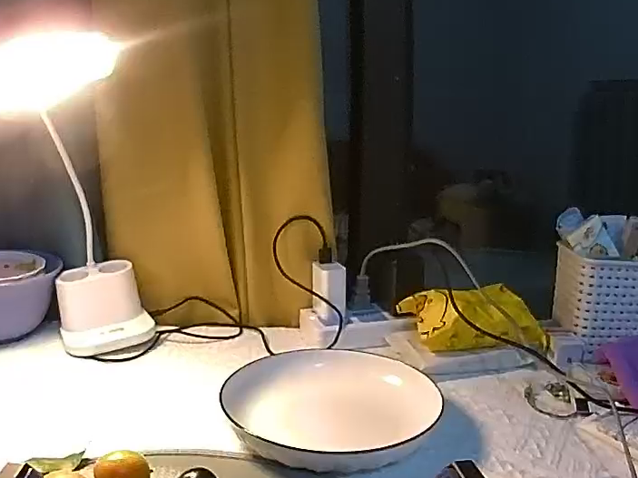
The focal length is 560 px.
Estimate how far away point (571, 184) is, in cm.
68.4
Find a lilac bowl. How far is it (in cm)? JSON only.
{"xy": [2, 292], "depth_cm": 55.5}
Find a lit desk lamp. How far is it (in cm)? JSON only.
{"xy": [29, 70], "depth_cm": 43.1}
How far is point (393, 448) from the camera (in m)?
0.358
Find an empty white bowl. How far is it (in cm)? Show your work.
Location: (330, 412)
Edges: (223, 412), (443, 412)
Apparent size = 443 - 223 = 220 px
Real size ≈ 17.3 cm
Distance from the camera = focal length × real size / apparent size = 560 × 17.3 / 220 = 44.0 cm
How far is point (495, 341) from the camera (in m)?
0.522
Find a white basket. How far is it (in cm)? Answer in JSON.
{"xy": [605, 287], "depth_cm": 49.0}
